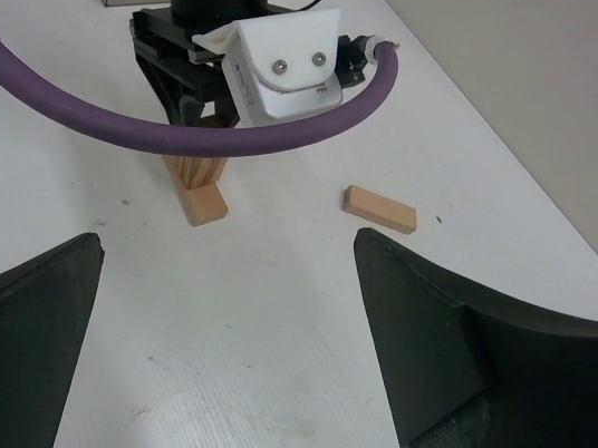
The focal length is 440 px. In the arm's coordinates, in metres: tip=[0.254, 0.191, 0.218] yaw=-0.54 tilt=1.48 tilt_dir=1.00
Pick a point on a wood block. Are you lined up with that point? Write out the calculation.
Wood block: pixel (360, 203)
Going straight down, the gripper lands at: (139, 366)
Gap right in the picture: about 0.187 m
Gap up in the picture: about 0.157 m
Picture right, in the arm's axes = (cos(yaw), sin(yaw)) = (cos(-0.54), sin(-0.54)) = (0.858, -0.514)
Picture up, in the arm's axes = (-sin(yaw), cos(yaw)) = (0.514, 0.858)
Move = gap right * picture right + gap up * picture up = 0.187 * (0.858, -0.514) + 0.157 * (0.514, 0.858) = (0.241, 0.039) m
Target = tip + move = (0.254, 0.191) + (0.241, 0.039) = (0.495, 0.230) m
Distance to move = sqrt(0.241^2 + 0.039^2) = 0.244 m
Lined up (within 0.02 m)? 0.244 >= 0.02, so no
